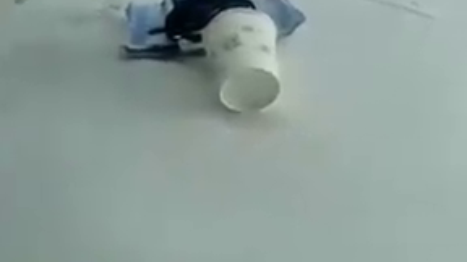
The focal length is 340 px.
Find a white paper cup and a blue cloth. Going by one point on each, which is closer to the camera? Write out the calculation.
White paper cup: at (240, 36), depth ≈ 28.2 cm
Blue cloth: at (143, 44), depth ≈ 35.7 cm
Compare the depths: 28.2 < 35.7
Closer to the camera: white paper cup
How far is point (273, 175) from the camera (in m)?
0.26
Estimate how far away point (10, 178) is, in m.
0.25
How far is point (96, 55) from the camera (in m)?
0.37
